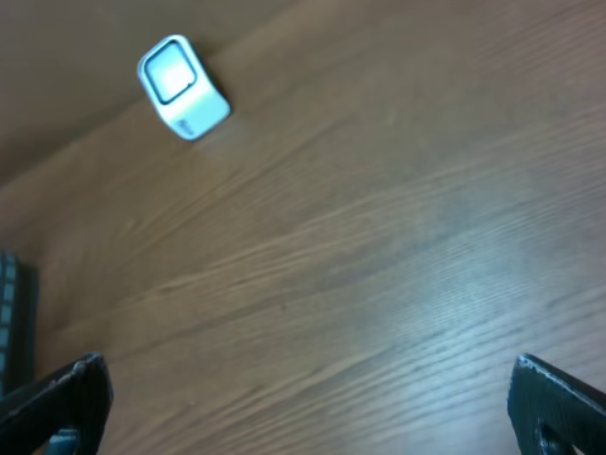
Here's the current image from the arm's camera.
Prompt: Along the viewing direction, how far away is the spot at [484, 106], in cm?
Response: 44.0 centimetres

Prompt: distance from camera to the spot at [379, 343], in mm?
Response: 406 millimetres

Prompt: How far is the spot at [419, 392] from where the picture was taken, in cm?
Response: 37.4 centimetres

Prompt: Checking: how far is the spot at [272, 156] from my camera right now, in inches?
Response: 21.9 inches

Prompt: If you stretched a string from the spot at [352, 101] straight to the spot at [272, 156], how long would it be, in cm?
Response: 12.8 centimetres

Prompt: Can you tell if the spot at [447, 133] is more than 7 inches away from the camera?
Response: yes

